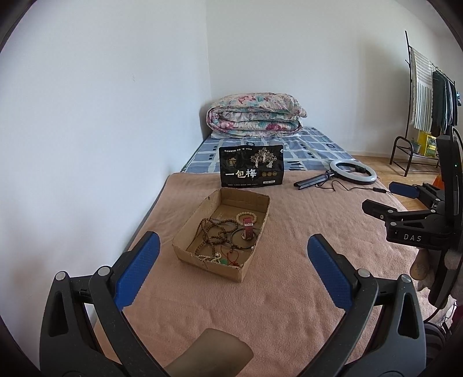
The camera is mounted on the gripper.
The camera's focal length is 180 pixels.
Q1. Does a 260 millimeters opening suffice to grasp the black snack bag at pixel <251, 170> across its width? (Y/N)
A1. Y.

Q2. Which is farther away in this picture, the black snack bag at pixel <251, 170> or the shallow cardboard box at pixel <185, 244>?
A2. The black snack bag.

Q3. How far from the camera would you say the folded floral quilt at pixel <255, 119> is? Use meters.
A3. 1.244 meters.

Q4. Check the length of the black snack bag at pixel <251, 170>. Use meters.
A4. 0.236 meters.

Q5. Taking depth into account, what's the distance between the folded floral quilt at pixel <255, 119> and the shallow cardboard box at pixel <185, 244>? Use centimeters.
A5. 107.4 centimeters.

